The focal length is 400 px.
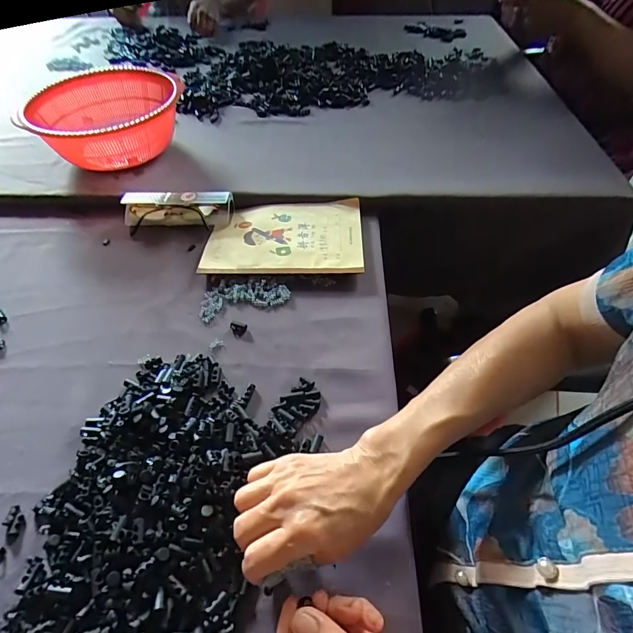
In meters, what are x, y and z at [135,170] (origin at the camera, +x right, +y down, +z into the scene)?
(-0.291, -0.234, 0.636)

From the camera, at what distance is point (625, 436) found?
0.22 m

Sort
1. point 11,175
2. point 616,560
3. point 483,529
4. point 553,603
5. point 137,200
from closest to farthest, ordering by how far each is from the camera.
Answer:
point 616,560, point 553,603, point 483,529, point 137,200, point 11,175

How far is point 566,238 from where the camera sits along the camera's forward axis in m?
0.62

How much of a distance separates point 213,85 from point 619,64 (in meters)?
0.82

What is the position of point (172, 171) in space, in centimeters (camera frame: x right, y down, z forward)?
(-23.9, -24.2, 65.9)

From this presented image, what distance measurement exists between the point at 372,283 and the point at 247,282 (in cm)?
15.5

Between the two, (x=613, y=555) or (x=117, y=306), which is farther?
(x=117, y=306)

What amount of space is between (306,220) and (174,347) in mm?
253

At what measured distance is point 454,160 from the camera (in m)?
0.87

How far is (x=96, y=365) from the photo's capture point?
0.43m

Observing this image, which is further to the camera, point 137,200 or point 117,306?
point 137,200

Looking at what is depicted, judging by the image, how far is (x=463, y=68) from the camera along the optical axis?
2.924 ft

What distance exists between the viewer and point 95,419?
0.39 meters

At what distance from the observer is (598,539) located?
215 millimetres

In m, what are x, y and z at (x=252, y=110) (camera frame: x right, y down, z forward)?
(-0.123, -0.396, 0.762)

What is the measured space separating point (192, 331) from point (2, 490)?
0.22 m

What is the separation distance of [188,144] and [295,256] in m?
0.44

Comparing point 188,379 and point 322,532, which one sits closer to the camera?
point 322,532

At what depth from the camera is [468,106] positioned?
804 mm

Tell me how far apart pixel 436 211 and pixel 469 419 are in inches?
14.00

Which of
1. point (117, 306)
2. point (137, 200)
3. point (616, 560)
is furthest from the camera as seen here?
point (137, 200)

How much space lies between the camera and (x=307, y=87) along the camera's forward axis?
2.608 ft
